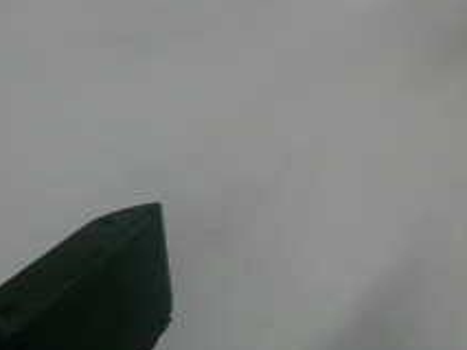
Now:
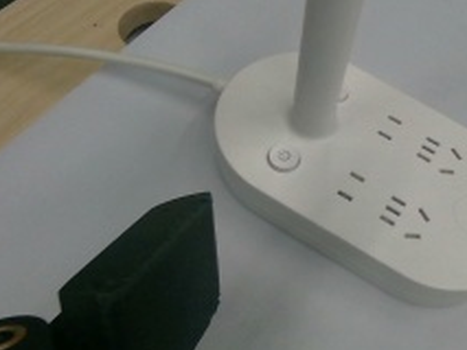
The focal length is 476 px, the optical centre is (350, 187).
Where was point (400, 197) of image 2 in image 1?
out of view
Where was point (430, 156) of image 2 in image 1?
out of view
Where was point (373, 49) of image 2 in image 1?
out of view
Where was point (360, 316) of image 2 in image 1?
out of view
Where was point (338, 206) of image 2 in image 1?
out of view
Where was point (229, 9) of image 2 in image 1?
out of view
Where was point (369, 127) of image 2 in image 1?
out of view
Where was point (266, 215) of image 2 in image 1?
out of view
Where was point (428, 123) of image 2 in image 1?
out of view
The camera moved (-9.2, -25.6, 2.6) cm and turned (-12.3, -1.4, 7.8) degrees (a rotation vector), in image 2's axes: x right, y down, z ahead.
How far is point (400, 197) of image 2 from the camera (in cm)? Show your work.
In image 1: out of view, so can't triangulate
Depth: about 24.1 cm
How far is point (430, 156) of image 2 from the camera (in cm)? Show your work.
In image 1: out of view, so can't triangulate
Depth: about 25.6 cm
